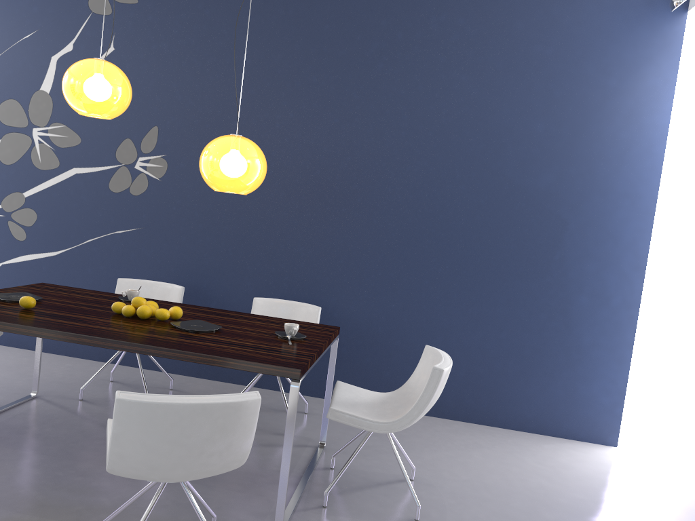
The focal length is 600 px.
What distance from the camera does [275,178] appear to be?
4.76 m

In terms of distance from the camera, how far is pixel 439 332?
466 centimetres

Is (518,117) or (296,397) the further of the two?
(518,117)

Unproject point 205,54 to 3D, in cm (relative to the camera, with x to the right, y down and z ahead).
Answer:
(-112, -164, 478)

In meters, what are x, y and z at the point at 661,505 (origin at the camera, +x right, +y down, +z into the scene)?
(1.87, 1.46, 3.58)

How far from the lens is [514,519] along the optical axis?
318cm

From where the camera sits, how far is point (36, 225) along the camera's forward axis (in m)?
5.08

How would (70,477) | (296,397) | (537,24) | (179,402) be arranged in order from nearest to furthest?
(179,402) → (296,397) → (70,477) → (537,24)

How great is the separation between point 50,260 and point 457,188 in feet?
11.2

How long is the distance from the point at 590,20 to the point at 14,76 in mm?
4598

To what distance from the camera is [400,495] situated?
330 cm

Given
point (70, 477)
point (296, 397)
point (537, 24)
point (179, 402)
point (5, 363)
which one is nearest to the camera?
point (179, 402)

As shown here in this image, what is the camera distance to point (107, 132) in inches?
195

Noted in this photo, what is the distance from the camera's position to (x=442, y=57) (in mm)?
4528

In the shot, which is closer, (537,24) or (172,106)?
(537,24)

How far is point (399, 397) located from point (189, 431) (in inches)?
62.9

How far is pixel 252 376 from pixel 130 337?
2118 millimetres

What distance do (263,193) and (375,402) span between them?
211 centimetres

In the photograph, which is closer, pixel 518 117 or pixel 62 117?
pixel 518 117

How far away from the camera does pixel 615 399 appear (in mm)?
4496

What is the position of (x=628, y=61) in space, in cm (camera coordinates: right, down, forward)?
(203, -144, 434)

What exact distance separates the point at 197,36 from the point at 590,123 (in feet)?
10.2

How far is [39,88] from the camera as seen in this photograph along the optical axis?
5.00 metres
